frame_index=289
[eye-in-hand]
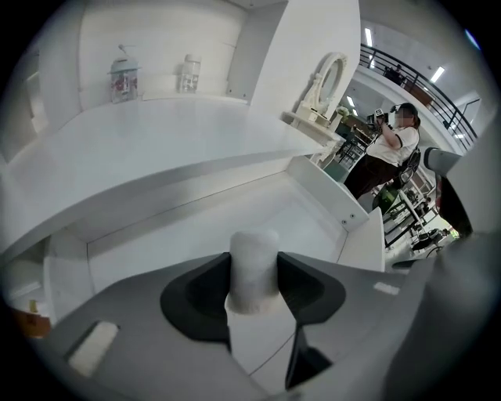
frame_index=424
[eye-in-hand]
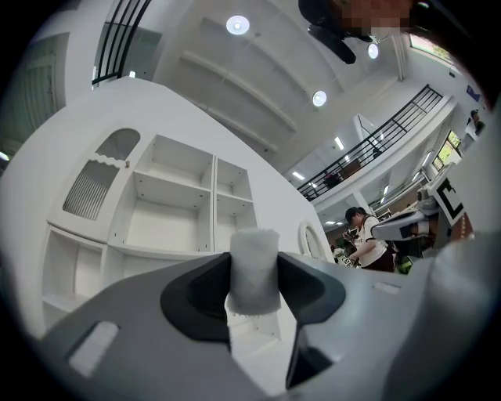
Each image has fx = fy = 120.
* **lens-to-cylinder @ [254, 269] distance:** 77 millimetres
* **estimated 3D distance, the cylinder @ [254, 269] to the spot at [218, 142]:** 1440 millimetres
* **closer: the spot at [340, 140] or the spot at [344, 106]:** the spot at [344, 106]
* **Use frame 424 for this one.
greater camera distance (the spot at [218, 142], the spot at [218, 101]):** the spot at [218, 101]
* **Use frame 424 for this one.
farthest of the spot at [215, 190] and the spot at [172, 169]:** the spot at [172, 169]
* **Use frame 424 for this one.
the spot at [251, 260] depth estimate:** 79 millimetres
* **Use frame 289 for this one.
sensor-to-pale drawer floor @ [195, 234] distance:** 179 millimetres
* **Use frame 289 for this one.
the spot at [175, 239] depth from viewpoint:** 162 millimetres
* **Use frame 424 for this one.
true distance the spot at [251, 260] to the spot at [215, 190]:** 575 millimetres
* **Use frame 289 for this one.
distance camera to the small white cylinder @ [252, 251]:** 83 millimetres
